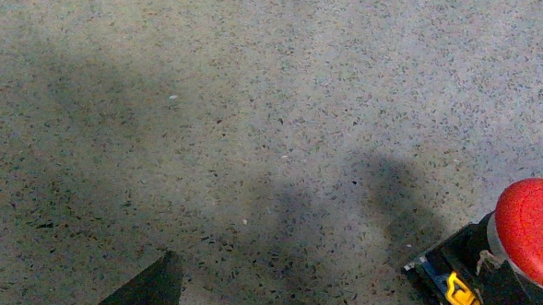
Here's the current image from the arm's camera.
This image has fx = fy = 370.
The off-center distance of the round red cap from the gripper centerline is 7 cm to the right.
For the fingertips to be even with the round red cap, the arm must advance 2 cm.
